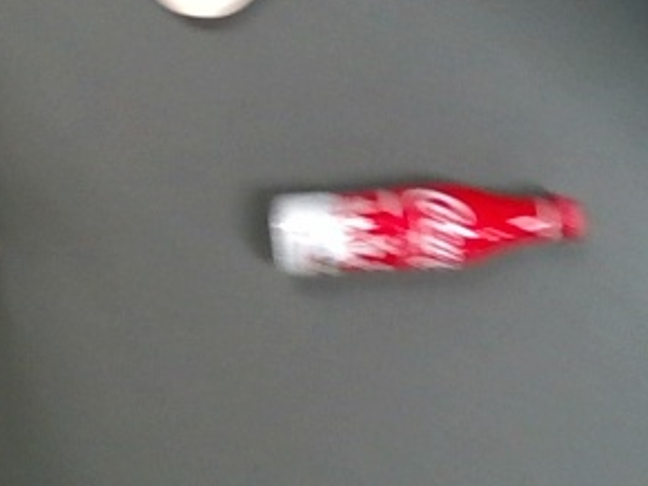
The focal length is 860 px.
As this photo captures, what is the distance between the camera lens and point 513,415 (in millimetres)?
608

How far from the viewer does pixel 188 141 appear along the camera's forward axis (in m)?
0.572

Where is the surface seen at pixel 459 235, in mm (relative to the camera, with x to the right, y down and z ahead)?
(83, -5, 550)

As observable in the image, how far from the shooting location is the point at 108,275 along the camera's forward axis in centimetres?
58.5

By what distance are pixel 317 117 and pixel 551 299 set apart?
0.199 m

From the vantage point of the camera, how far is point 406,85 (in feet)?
1.867

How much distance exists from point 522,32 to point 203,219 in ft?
0.789

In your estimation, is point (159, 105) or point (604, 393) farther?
point (604, 393)

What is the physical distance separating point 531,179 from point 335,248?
14.0 cm

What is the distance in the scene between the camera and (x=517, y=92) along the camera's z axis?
1.876 feet

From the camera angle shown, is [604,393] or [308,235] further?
[604,393]

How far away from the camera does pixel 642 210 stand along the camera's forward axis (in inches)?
23.10

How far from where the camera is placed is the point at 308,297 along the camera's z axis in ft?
1.937

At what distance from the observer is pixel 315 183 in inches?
22.77

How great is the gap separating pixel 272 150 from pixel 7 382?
25.2 cm

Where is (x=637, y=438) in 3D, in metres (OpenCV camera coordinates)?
(0.213, 0.133, 0.613)

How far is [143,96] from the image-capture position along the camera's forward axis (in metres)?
0.566

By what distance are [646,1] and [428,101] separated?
149mm

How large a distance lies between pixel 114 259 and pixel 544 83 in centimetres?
30.8

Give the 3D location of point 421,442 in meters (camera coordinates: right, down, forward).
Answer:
(0.067, 0.139, 0.610)
